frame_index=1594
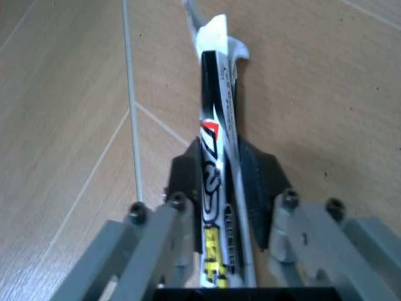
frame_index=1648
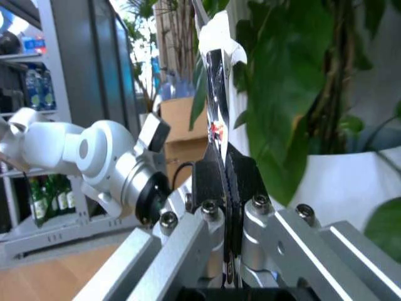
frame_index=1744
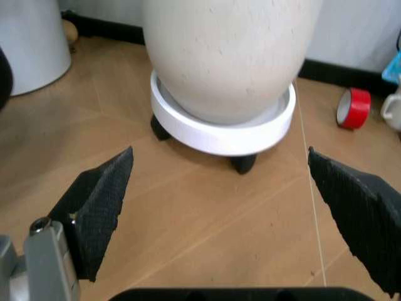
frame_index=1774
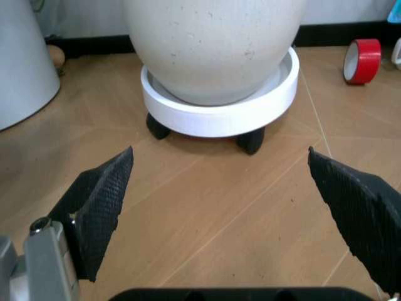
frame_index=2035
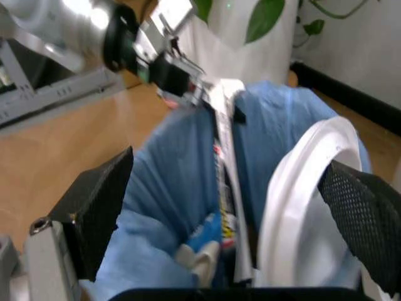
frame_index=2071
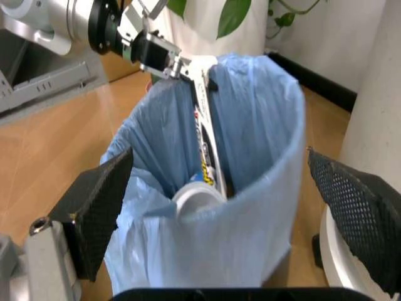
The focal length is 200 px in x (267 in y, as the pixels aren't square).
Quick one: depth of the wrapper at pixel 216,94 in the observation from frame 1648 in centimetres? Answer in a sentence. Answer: The wrapper at pixel 216,94 in the observation from frame 1648 sits 12.8 cm from the camera.
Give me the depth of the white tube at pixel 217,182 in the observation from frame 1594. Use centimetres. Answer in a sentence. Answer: The camera is separated from the white tube at pixel 217,182 in the observation from frame 1594 by 12.2 cm.
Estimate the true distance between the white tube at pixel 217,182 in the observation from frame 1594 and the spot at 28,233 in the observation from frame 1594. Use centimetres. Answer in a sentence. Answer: The estimated distance from the spot at 28,233 in the observation from frame 1594 to the white tube at pixel 217,182 in the observation from frame 1594 is 15.5 cm.
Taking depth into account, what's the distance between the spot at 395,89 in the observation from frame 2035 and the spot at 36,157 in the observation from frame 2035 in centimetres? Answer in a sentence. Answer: Between the spot at 395,89 in the observation from frame 2035 and the spot at 36,157 in the observation from frame 2035, the distance is 148.5 cm.
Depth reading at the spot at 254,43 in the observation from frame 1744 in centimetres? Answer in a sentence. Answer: By my estimate, the spot at 254,43 in the observation from frame 1744 is 33.7 cm from the camera.
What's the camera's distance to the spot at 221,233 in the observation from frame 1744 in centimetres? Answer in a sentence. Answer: The photo places the spot at 221,233 in the observation from frame 1744 at a depth of 41.4 cm.
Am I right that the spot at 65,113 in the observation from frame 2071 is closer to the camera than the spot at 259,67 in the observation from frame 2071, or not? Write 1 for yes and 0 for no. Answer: 0
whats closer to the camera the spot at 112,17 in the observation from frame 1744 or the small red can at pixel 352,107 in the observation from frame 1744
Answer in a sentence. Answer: Out of the spot at 112,17 in the observation from frame 1744 and the small red can at pixel 352,107 in the observation from frame 1744, closest to the camera is the small red can at pixel 352,107 in the observation from frame 1744.
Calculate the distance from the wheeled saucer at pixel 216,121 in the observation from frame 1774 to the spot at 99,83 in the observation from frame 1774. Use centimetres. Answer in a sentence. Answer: The spot at 99,83 in the observation from frame 1774 lies at a distance from the wheeled saucer at pixel 216,121 in the observation from frame 1774 of about 58.8 cm.
